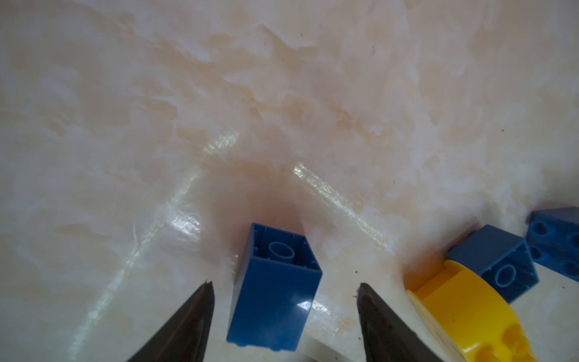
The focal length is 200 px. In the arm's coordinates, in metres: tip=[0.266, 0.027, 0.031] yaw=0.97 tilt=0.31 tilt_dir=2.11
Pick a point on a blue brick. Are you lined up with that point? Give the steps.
Blue brick: pixel (275, 294)
Going straight down, the gripper lands at: (283, 293)
Offset right in the image: about -0.005 m
Offset up in the image: about 0.007 m
Image right, in the arm's axes = (cos(yaw), sin(yaw)) = (cos(0.97), sin(0.97)) = (0.565, 0.825)
Image up, in the arm's axes = (-sin(yaw), cos(yaw)) = (-0.825, 0.565)
Move = offset right * image right + offset up * image up = -0.005 * (0.565, 0.825) + 0.007 * (-0.825, 0.565) = (-0.009, 0.000) m
Target = tip + move = (0.266, 0.027) + (-0.009, 0.000) = (0.257, 0.027) m
Length of the move = sqrt((-0.009)^2 + 0.000^2) = 0.009 m
Lined up (within 0.02 m)? 0.009 < 0.02, so yes
